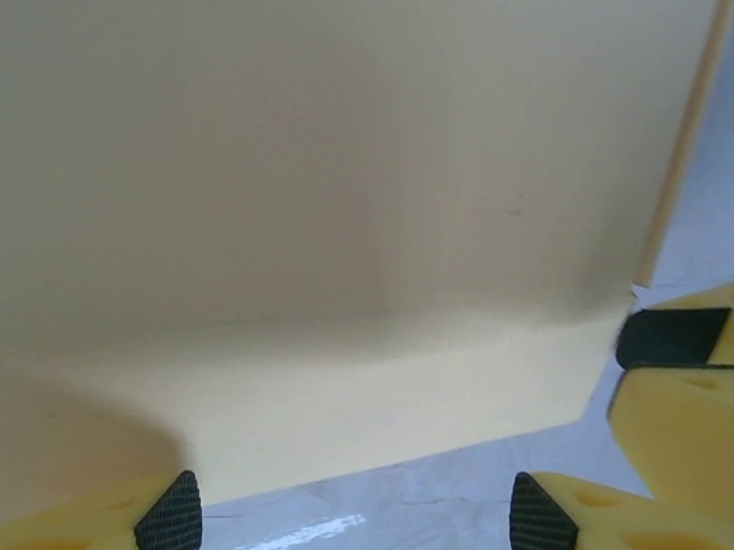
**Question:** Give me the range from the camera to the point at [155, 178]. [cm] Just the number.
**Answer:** 10.7

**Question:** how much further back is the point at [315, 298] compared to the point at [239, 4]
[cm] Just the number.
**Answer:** 2.9

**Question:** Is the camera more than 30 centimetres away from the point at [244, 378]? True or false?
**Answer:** false

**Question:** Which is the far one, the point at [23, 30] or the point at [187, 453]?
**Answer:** point at [187, 453]

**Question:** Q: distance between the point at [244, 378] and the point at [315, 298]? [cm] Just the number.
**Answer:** 2.6

